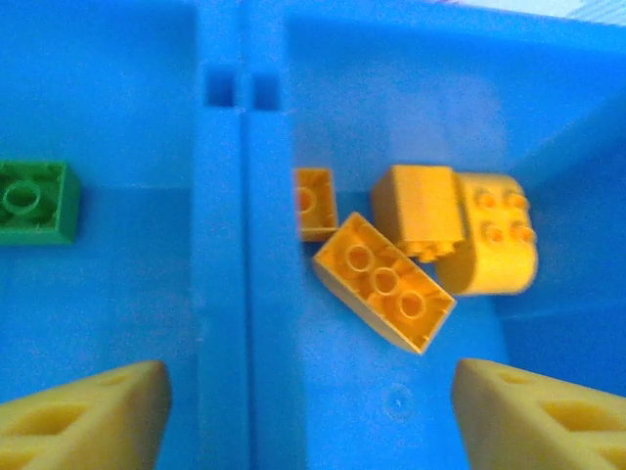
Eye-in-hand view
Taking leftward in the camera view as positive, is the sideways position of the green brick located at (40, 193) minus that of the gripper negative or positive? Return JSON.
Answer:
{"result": "positive"}
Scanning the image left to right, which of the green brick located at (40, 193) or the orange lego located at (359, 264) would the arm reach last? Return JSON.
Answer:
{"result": "the orange lego"}
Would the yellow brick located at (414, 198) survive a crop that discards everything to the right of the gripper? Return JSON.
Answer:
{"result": "no"}
